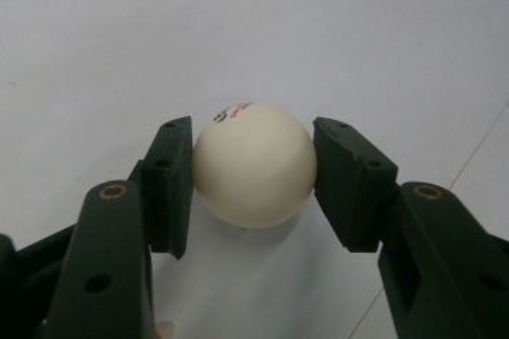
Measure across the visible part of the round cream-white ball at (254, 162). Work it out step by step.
Real span ≈ 3.5 cm
Opposite edges: (254, 103), (254, 228)
Span in pixels = 228 - 103 = 125 px
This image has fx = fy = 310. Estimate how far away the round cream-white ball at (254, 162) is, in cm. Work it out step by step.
Distance = focal length * real span / span in pixels = 310 * 3.5 / 125 = 8.7 cm
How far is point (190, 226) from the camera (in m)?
0.11
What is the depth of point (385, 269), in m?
0.08
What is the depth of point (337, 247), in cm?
11.5
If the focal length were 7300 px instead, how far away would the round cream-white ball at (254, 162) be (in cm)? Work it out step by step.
Distance = focal length * real span / span in pixels = 7300 * 3.5 / 125 = 204.4 cm
